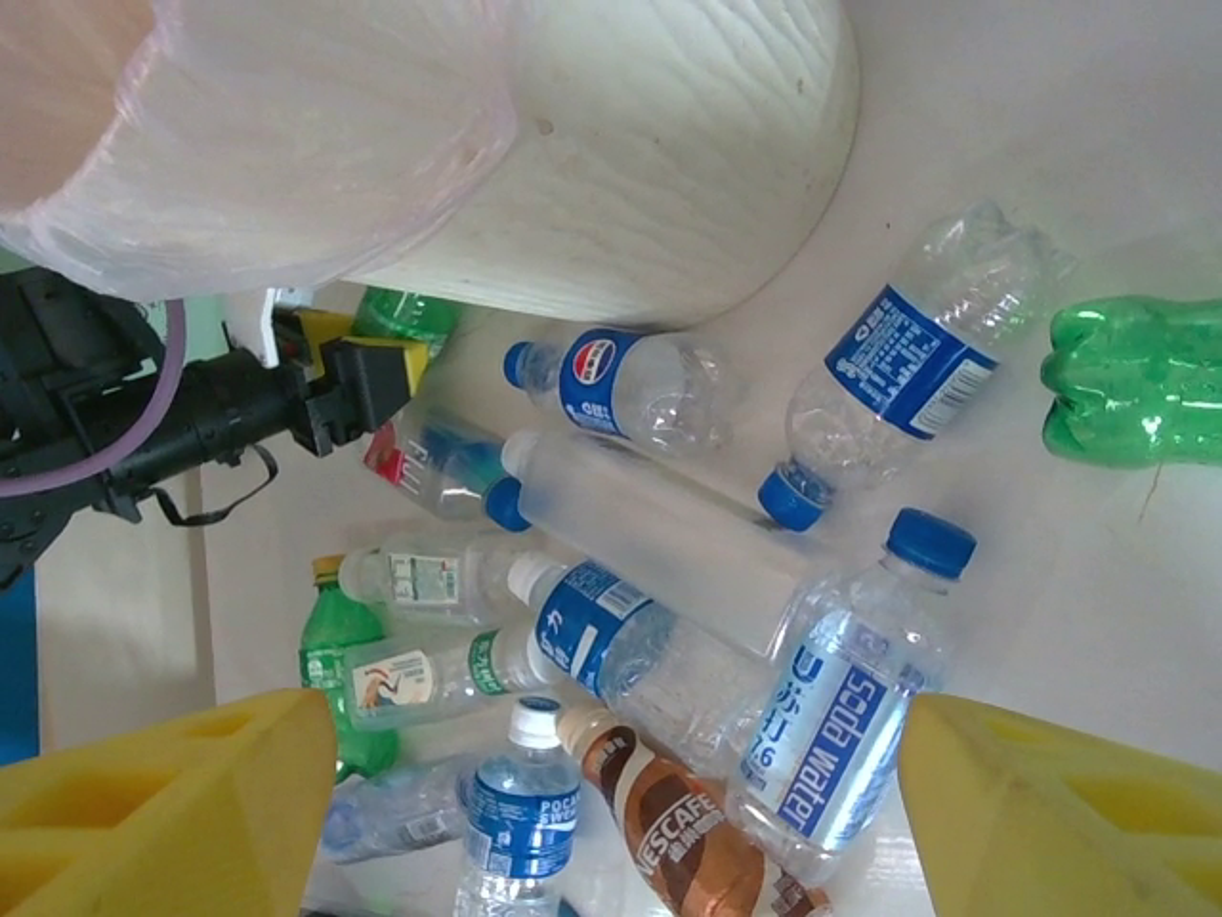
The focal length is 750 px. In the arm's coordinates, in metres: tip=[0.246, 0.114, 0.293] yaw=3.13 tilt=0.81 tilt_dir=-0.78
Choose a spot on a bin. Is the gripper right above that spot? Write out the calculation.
Bin: at (631, 172)
Going straight down, the gripper lands at: (1014, 574)
Offset right in the picture: about -0.094 m
Offset up in the picture: about 0.145 m
Picture right, in the arm's axes = (cos(yaw), sin(yaw)) = (cos(3.13), sin(3.13)) = (-1.000, 0.012)
Picture up, in the arm's axes = (-sin(yaw), cos(yaw)) = (-0.012, -1.000)
Move = offset right * picture right + offset up * picture up = -0.094 * (-1.000, 0.012) + 0.145 * (-0.012, -1.000) = (0.092, -0.146) m
Target = tip + move = (0.246, 0.114) + (0.092, -0.146) = (0.338, -0.032) m
Distance to move = sqrt(0.092^2 + (-0.146)^2) = 0.173 m
Lined up (within 0.02 m)? 0.173 >= 0.02, so no
